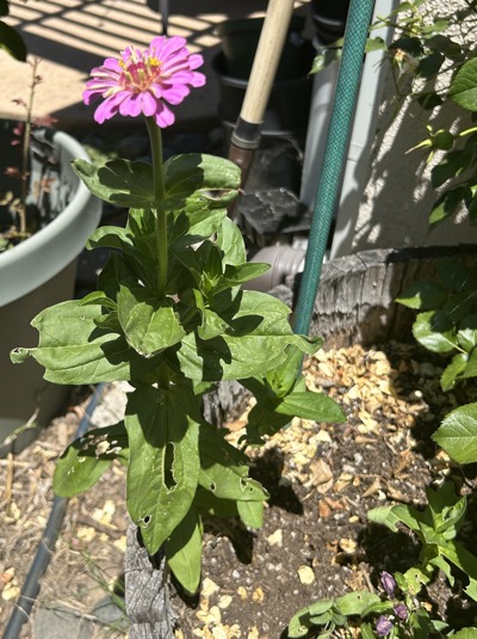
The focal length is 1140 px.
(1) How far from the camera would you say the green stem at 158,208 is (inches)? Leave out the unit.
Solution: 27.1
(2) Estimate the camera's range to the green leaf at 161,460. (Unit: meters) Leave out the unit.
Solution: 0.784
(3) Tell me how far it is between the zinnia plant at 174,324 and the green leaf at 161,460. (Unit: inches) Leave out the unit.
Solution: 4.2
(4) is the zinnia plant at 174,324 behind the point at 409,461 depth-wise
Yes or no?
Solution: no
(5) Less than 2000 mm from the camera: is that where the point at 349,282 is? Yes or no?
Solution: yes
